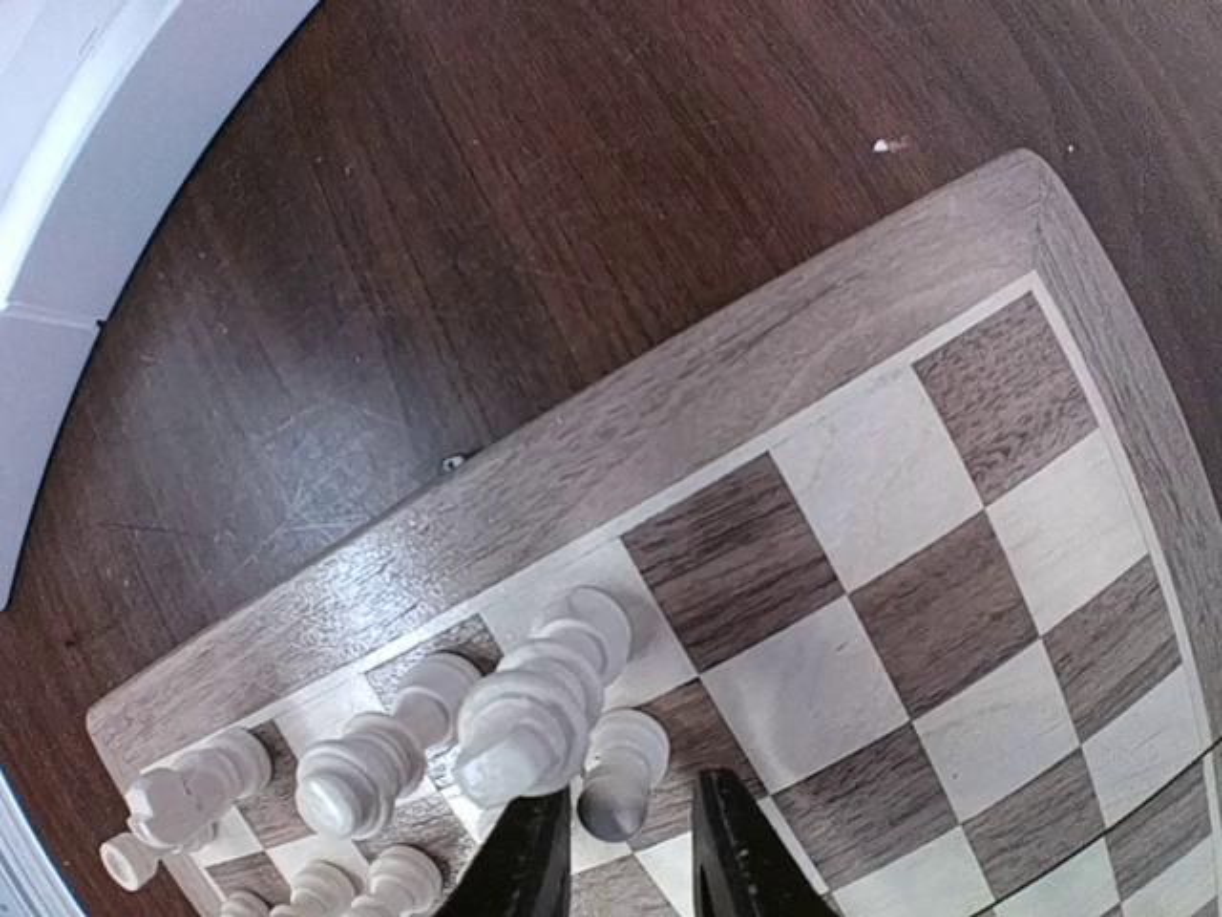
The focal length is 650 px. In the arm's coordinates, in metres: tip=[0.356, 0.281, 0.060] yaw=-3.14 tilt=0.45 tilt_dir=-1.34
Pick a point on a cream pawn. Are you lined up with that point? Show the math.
Cream pawn: pixel (621, 755)
Going straight down, the gripper lands at: (631, 800)
Offset right in the image ≈ -0.003 m
Offset up in the image ≈ 0.005 m
Image right, in the arm's axes = (cos(yaw), sin(yaw)) = (cos(-3.14), sin(-3.14)) = (-1.000, -0.002)
Image up, in the arm's axes = (-sin(yaw), cos(yaw)) = (0.002, -1.000)
Move = offset right × image right + offset up × image up = -0.003 × (-1.000, -0.002) + 0.005 × (0.002, -1.000) = (0.003, -0.005) m
New position = tip + move = (0.356, 0.281) + (0.003, -0.005) = (0.359, 0.276) m
Distance to move = √(0.003² + (-0.005)²) = 0.006 m
Lined up (within 0.02 m)? 0.006 < 0.02, so yes
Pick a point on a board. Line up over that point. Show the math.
Board: pixel (917, 251)
Going straight down, the gripper lands at: (631, 800)
Offset right in the image ≈ 0.052 m
Offset up in the image ≈ 0.091 m
Image right, in the arm's axes = (cos(yaw), sin(yaw)) = (cos(-3.14), sin(-3.14)) = (-1.000, -0.002)
Image up, in the arm's axes = (-sin(yaw), cos(yaw)) = (0.002, -1.000)
Move = offset right × image right + offset up × image up = 0.052 × (-1.000, -0.002) + 0.091 × (0.002, -1.000) = (-0.052, -0.091) m
New position = tip + move = (0.356, 0.281) + (-0.052, -0.091) = (0.304, 0.190) m
Distance to move = √((-0.052)² + (-0.091)²) = 0.105 m
Lined up already (within 0.02 m)? 0.105 ≥ 0.02, so no
